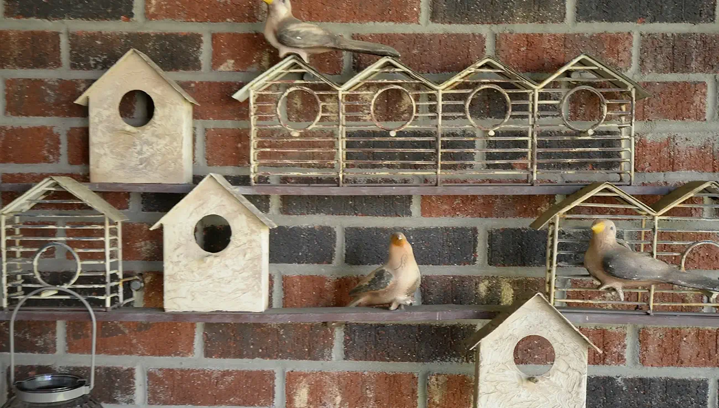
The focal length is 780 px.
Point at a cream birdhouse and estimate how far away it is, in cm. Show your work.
Pixel: (218, 258)
Edges: (210, 173), (219, 310)
Span in pixels = sqrt((219 - 210)**2 + (310 - 173)**2) = 137 px
Physical span ~ 18.5 cm
Depth = focal length * physical span / span in pixels = 780 * 18.5 / 137 = 105.3 cm
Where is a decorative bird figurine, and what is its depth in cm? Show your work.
Pixel: (390, 278)
Edges: (369, 305), (411, 245)
Span in pixels = sqrt((411 - 369)**2 + (305 - 245)**2) = 73 px
Physical span ~ 9.9 cm
Depth = focal length * physical span / span in pixels = 780 * 9.9 / 73 = 105.8 cm
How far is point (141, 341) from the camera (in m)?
1.158
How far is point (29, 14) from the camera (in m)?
1.136
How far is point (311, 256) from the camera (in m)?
1.143
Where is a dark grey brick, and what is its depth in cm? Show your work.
Pixel: (421, 242)
Edges: (344, 245), (475, 245)
Span in pixels = 475 - 344 = 131 px
Physical span ~ 19.2 cm
Depth = focal length * physical span / span in pixels = 780 * 19.2 / 131 = 114.3 cm
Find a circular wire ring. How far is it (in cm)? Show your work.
Pixel: (567, 103)
Edges: (560, 110), (606, 104)
Span in pixels = sqrt((606 - 560)**2 + (110 - 104)**2) = 46 px
Physical span ~ 6.3 cm
Depth = focal length * physical span / span in pixels = 780 * 6.3 / 46 = 106.8 cm
